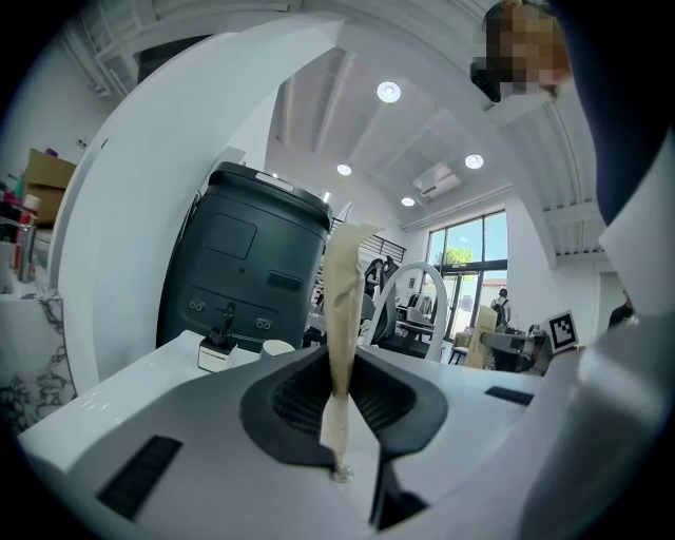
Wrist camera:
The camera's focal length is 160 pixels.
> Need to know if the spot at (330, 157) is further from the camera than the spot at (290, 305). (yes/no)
yes
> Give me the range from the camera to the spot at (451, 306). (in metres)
4.69
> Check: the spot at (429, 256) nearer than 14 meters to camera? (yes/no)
yes
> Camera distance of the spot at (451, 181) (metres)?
4.24
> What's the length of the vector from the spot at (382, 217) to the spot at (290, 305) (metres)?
6.67
